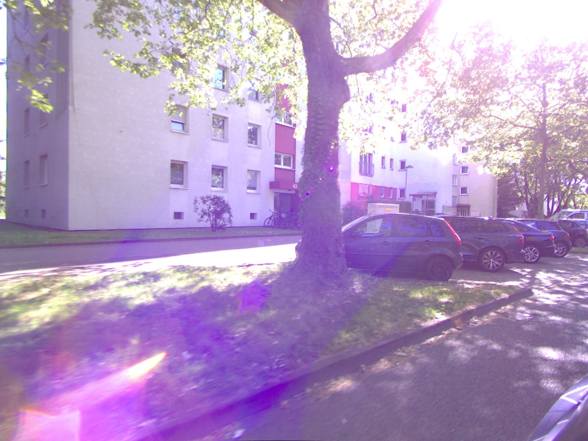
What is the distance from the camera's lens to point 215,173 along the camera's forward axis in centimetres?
2234

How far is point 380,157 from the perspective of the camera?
34.3m

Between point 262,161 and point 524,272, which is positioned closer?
point 524,272

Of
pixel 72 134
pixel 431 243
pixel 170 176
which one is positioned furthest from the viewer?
pixel 170 176

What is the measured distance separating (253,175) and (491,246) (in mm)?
15253

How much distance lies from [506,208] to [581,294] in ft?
180

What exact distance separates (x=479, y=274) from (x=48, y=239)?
1221 cm

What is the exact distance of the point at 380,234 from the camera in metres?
8.26

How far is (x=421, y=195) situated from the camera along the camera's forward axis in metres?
34.9

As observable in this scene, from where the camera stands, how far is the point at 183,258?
9118 millimetres

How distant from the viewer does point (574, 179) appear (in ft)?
156

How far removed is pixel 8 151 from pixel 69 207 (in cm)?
1238

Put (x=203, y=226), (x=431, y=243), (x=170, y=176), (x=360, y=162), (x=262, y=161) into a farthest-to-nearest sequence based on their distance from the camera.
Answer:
(x=360, y=162)
(x=262, y=161)
(x=203, y=226)
(x=170, y=176)
(x=431, y=243)

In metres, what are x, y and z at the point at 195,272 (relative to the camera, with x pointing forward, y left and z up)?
(6.95, 1.90, -0.96)

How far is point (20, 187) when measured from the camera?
20.2 meters

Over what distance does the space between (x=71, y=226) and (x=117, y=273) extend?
10283mm

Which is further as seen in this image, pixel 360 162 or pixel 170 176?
pixel 360 162

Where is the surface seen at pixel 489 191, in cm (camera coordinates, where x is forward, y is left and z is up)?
(4926, -2584, 374)

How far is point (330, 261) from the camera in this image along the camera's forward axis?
640 cm

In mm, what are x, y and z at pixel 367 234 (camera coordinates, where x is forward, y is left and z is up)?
(8271, -1638, -296)

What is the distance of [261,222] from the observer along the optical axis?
22.8 metres

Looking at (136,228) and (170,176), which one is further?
(170,176)

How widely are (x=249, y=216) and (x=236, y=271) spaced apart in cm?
1749
